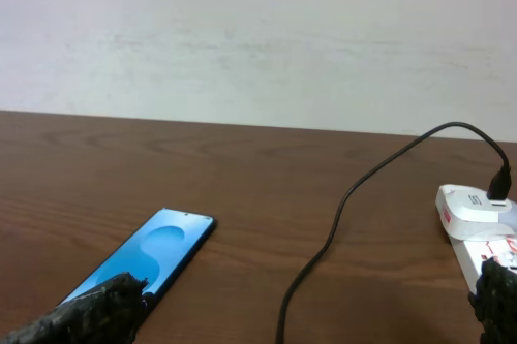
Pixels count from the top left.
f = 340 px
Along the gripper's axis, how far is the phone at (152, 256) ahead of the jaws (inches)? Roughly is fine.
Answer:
7
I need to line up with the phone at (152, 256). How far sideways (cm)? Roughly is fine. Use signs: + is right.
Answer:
-14
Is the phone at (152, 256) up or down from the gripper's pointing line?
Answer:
down
